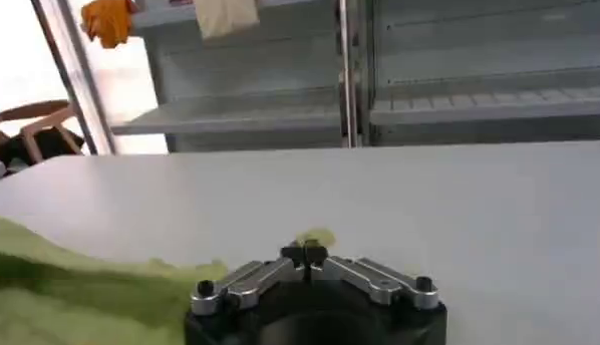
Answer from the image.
From the camera, how far is the spot at pixel (563, 257)?
A) 0.9 feet B) 2.0 feet C) 0.5 feet
A) 0.9 feet
From the camera, how far is the spot at pixel (99, 112)?
A) 14.4 feet B) 67.1 feet C) 6.7 feet D) 31.1 feet
C) 6.7 feet
From the camera, how far is the spot at pixel (323, 48)?
A) 4.4 feet B) 2.5 feet C) 1.5 feet D) 0.8 feet
A) 4.4 feet
From the camera, how far is the spot at pixel (148, 209)?
A) 3.2 feet B) 1.5 feet C) 6.9 feet D) 14.8 feet
B) 1.5 feet
